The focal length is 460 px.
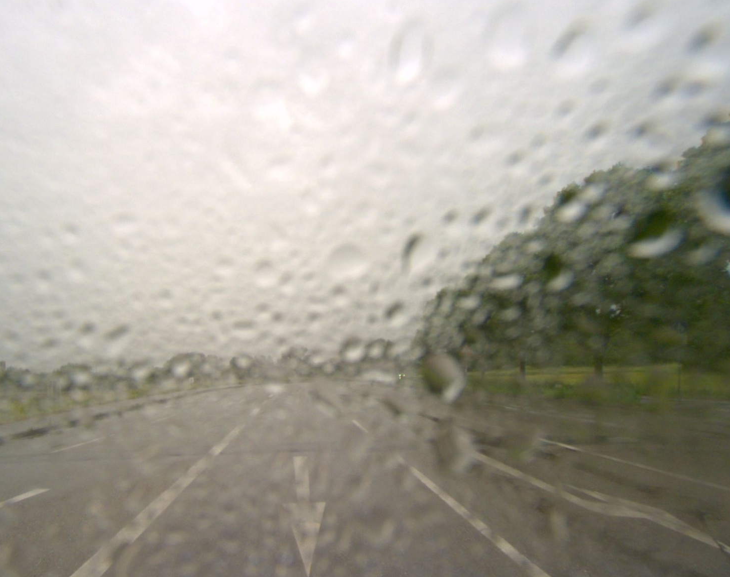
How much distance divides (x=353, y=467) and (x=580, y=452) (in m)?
4.37

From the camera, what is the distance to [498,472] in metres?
7.15

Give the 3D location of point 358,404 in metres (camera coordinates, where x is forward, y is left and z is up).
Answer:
(21.29, 0.38, -5.45)

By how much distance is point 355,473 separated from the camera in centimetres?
700

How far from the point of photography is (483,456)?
839 cm

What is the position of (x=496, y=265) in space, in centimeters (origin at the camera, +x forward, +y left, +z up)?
(3806, -946, 134)

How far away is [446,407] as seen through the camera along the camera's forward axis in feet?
64.2

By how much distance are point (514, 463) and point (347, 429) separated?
5.46 m

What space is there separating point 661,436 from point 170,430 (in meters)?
12.7

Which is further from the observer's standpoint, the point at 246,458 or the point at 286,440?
the point at 286,440

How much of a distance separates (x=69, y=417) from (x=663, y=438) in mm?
19492

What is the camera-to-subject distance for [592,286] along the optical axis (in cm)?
2577

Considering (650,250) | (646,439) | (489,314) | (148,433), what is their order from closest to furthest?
(646,439) → (148,433) → (650,250) → (489,314)

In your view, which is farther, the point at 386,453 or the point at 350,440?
the point at 350,440

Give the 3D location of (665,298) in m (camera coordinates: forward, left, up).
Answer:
(25.47, -14.11, -0.83)

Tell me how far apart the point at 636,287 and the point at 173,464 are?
23.9 metres

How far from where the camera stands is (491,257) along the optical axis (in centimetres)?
3871

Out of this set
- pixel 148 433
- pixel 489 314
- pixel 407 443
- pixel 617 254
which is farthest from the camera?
pixel 489 314

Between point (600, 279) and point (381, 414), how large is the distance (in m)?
15.7

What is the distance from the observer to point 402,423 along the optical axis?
13687 millimetres

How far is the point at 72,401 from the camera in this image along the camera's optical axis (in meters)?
18.9

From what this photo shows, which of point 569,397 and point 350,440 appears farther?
point 569,397

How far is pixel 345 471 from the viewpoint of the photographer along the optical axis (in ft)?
23.5
